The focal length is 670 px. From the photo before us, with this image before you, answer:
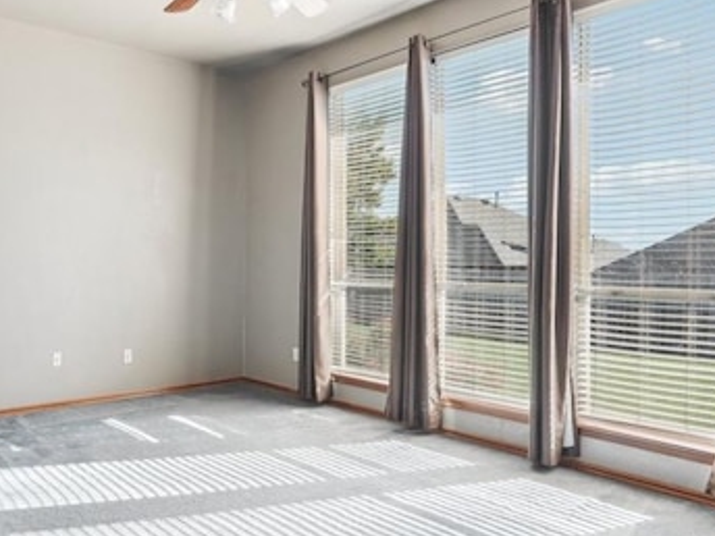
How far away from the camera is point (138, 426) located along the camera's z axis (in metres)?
4.52

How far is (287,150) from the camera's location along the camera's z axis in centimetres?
597

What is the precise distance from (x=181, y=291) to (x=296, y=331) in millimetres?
1092

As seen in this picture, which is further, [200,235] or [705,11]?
[200,235]

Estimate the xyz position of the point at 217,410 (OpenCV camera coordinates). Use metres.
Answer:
(-1.10, 1.11, 5.14)

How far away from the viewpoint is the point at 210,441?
424cm

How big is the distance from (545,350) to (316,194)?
2.30 meters

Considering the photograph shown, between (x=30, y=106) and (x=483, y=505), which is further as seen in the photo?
(x=30, y=106)

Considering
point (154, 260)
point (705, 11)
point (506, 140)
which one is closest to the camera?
point (705, 11)

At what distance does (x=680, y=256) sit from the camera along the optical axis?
372 cm

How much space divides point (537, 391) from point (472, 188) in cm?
140

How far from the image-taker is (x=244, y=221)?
638 centimetres

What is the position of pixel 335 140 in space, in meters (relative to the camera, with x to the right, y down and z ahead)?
(-0.20, -1.07, 5.64)

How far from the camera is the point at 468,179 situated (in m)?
4.67

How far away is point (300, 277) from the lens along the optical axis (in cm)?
578

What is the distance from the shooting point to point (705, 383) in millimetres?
3646

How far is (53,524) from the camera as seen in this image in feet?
9.12

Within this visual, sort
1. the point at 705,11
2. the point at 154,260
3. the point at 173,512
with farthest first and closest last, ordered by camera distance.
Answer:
the point at 154,260 > the point at 705,11 > the point at 173,512

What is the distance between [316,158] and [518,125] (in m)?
1.74

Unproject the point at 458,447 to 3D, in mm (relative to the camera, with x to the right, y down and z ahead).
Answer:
(604, 1127, 4390)

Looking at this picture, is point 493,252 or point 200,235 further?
point 200,235

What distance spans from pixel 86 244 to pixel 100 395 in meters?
1.26

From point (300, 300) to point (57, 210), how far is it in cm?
214
